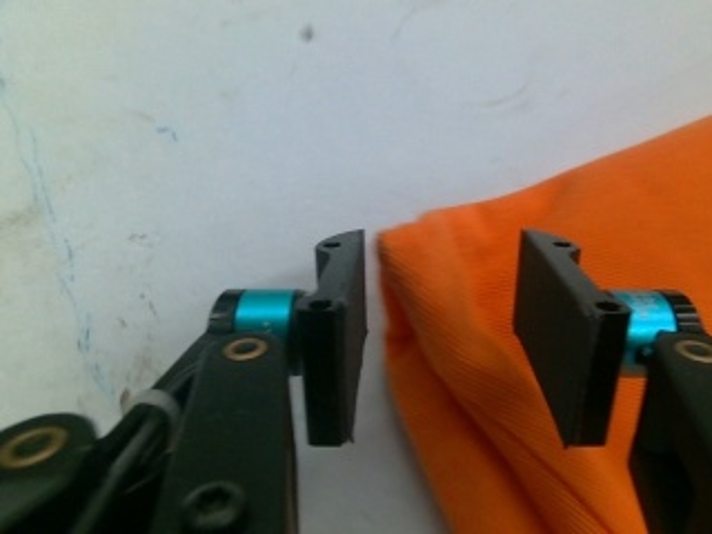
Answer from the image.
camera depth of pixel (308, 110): 0.151 meters
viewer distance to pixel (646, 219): 0.125 meters
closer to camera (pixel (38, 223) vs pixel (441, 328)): pixel (441, 328)
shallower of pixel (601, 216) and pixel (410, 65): pixel (601, 216)
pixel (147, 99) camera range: 0.151 meters
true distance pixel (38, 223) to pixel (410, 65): 0.119 meters
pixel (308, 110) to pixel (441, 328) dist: 0.086 meters
